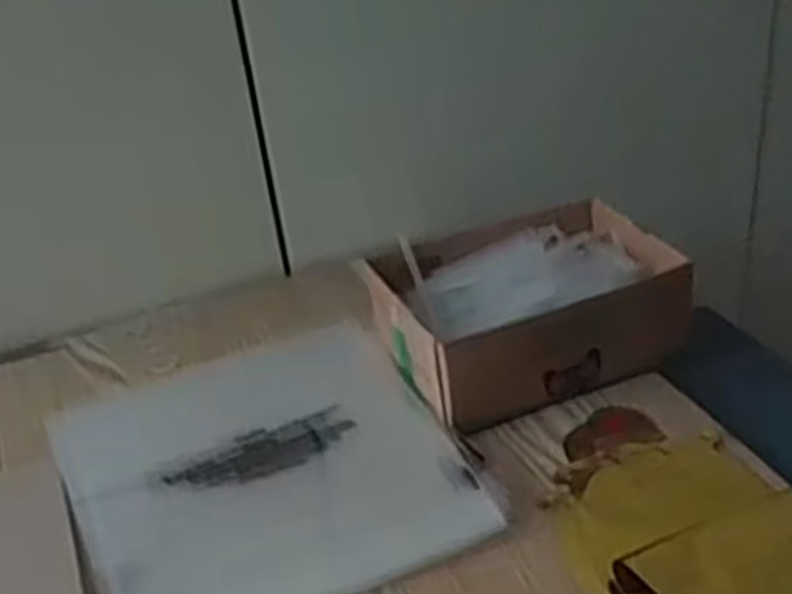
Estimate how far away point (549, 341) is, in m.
0.663
